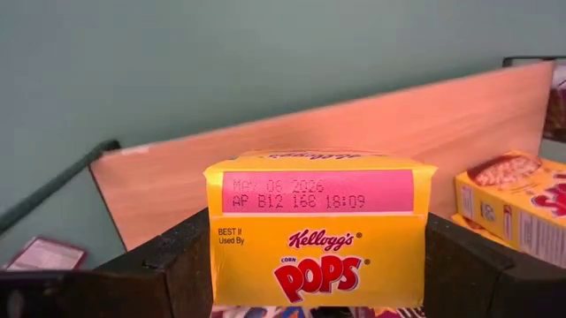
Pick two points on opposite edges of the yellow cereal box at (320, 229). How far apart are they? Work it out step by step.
Actual size ≈ 6.3 cm
Edge pixels: (211, 228), (425, 231)
Size in pixels = √((425 - 211)² + (231 - 228)²) = 214 px
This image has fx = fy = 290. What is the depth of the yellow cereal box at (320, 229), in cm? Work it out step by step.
Depth = focal length × actual size / size in pixels = 290 × 6.3 / 214 = 8.5 cm
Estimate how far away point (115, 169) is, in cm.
20.0
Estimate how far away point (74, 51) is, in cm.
21.5
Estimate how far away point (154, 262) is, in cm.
6.1
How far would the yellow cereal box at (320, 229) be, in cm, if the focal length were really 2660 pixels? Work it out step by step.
Depth = focal length × actual size / size in pixels = 2660 × 6.3 / 214 = 78.3 cm
